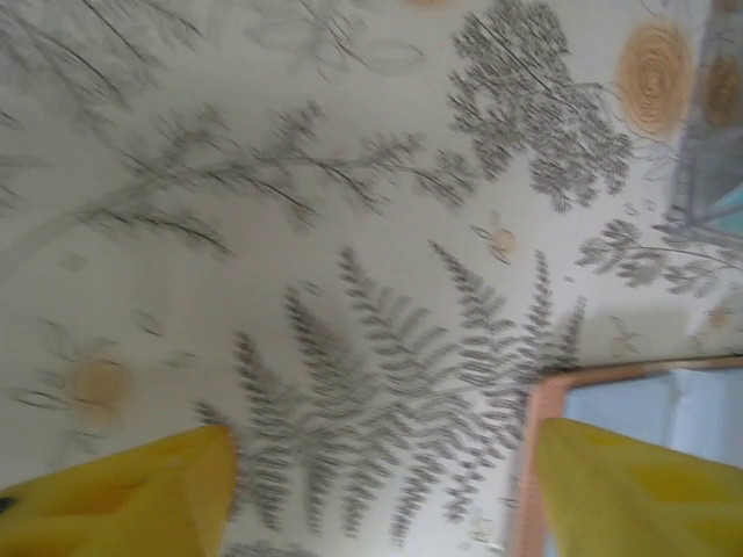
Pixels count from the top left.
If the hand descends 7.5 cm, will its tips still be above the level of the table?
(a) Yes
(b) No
b
